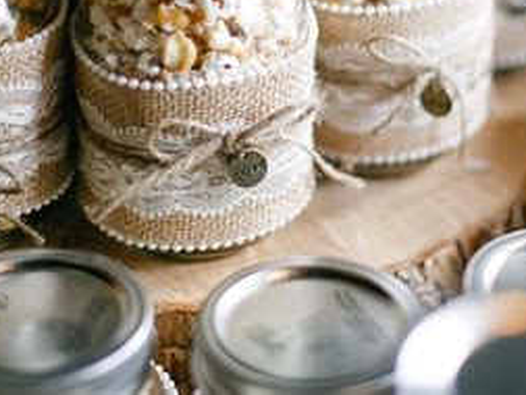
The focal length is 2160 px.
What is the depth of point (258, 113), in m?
0.737
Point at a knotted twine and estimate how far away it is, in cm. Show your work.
Location: (208, 148)
Opposite edges: (92, 179), (317, 113)
Apparent size = sqrt((317 - 92)^2 + (179 - 113)^2) = 234 px
Physical size ≈ 8.0 cm
Depth = focal length * physical size / apparent size = 2160 * 8.0 / 234 = 73.8 cm
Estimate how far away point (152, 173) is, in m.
0.736
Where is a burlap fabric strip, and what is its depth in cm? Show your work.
Location: (196, 154)
Opposite edges: (80, 171), (310, 136)
Apparent size = sqrt((310 - 80)^2 + (171 - 136)^2) = 233 px
Physical size ≈ 8.0 cm
Depth = focal length * physical size / apparent size = 2160 * 8.0 / 233 = 74.2 cm
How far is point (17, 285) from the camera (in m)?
0.687
